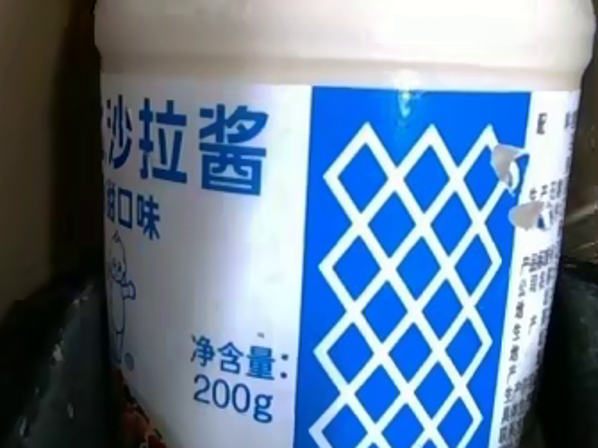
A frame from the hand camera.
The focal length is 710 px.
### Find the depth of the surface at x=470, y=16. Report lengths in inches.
2.5 inches

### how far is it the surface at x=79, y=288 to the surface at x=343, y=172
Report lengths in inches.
1.4 inches

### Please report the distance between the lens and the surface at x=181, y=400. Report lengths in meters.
0.072 meters

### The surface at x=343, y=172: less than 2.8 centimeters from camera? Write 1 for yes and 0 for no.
0

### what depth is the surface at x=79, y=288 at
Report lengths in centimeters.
7.9 centimeters

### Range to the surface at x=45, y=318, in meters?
0.074 meters

